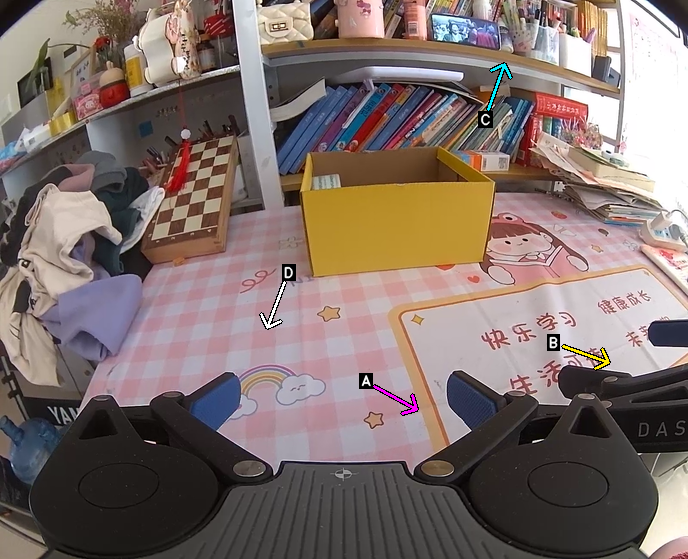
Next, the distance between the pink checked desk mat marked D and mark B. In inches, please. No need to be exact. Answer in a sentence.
distance from the pink checked desk mat marked D to mark B is roughly 15 inches
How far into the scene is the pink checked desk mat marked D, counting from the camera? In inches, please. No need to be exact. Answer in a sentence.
The distance from the camera to the pink checked desk mat marked D is 14 inches.
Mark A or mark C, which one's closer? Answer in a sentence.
In the comparison between mark C and mark A, the closer to the camera is mark A.
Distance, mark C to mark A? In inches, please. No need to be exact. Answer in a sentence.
The direct distance between mark C and mark A works out to 31 inches.
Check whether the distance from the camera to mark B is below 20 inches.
Yes
